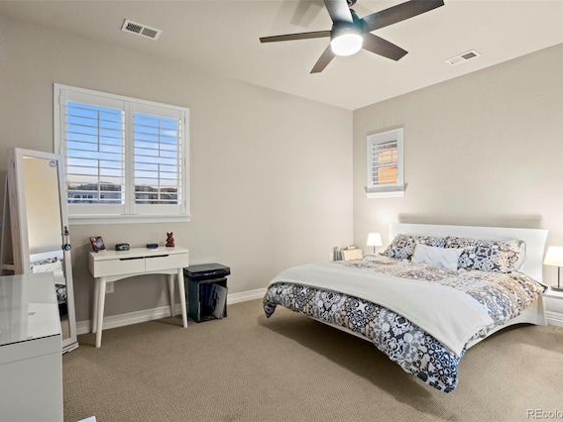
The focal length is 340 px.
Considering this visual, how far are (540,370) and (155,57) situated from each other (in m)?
4.48

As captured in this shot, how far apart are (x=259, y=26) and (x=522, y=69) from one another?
115 inches

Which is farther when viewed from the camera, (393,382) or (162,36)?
(162,36)

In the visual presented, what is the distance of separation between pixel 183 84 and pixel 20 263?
7.95ft

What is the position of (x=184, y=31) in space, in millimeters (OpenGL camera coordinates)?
(-896, 1664, -3094)

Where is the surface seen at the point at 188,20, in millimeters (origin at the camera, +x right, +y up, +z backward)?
(-810, 1664, -2919)

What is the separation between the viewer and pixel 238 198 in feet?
14.1

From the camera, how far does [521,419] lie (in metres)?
1.96

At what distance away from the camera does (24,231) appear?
2.60 meters

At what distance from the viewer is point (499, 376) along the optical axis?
95.9 inches

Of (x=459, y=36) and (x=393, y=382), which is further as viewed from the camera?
(x=459, y=36)

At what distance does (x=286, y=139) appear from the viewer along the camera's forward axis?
4.78m

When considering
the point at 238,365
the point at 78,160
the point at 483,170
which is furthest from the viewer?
the point at 483,170

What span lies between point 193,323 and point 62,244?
4.82 ft

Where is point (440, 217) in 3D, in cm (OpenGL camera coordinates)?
(209, -8, -449)

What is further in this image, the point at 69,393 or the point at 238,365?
the point at 238,365

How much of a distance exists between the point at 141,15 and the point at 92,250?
86.2 inches

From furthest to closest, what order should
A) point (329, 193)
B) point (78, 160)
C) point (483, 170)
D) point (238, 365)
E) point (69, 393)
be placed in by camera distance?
point (329, 193)
point (483, 170)
point (78, 160)
point (238, 365)
point (69, 393)

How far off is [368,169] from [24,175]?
4.38m

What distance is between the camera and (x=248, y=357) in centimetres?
274

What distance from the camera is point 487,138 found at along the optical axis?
159 inches

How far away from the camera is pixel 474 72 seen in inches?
162

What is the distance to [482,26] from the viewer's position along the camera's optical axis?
3080 mm
